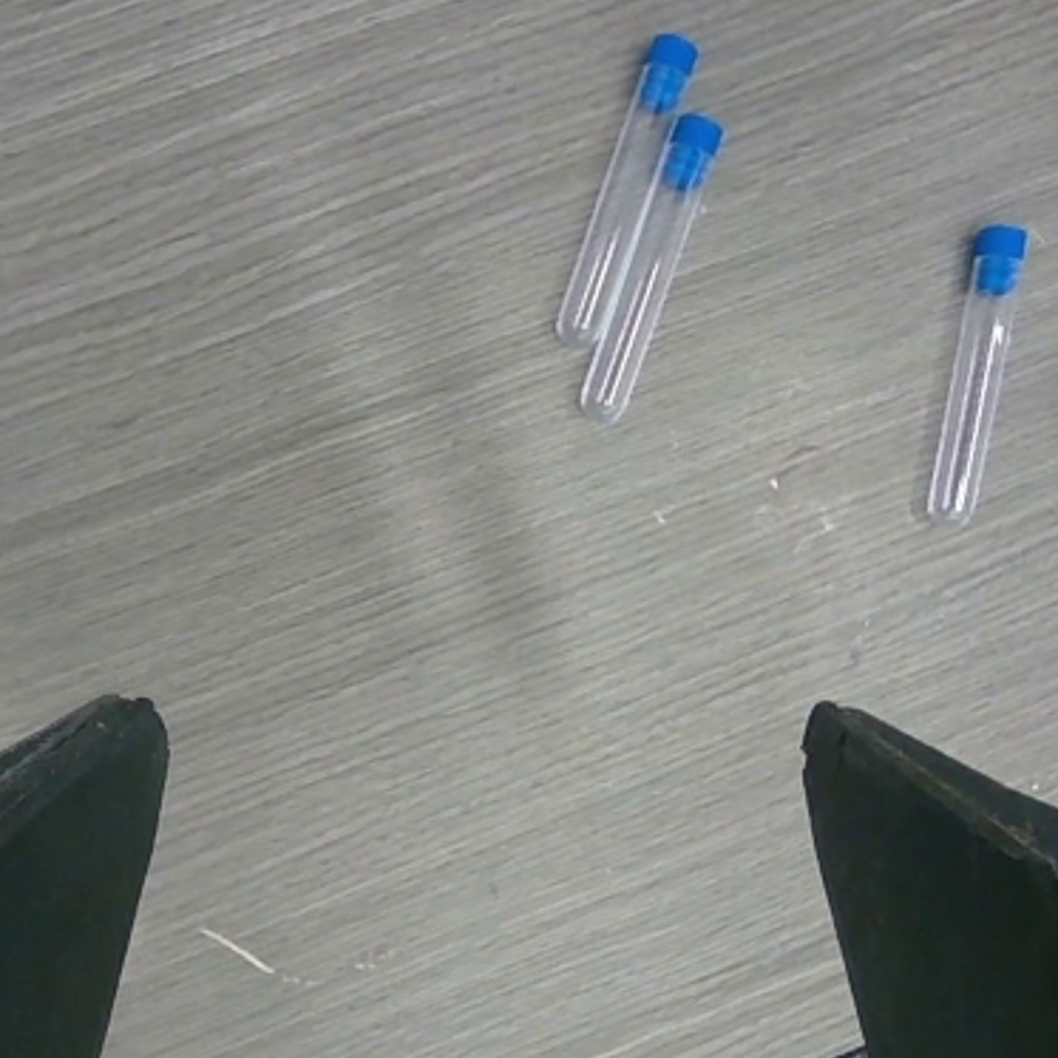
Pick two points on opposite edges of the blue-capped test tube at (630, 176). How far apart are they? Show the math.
Actual size ≈ 8.4 cm
Opposite edges: (574, 344), (678, 35)
Apparent size = √((678 - 574)² + (344 - 35)²) = 326 px
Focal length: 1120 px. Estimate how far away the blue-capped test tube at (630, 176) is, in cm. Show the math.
Distance from the camera = focal length · actual size / apparent size = 1120 · 8.4 / 326 = 28.9 cm
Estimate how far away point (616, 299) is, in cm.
30.2
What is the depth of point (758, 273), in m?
0.31
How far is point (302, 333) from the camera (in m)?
0.30
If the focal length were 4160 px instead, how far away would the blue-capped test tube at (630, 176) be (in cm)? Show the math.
Distance from the camera = focal length · actual size / apparent size = 4160 · 8.4 / 326 = 107.2 cm
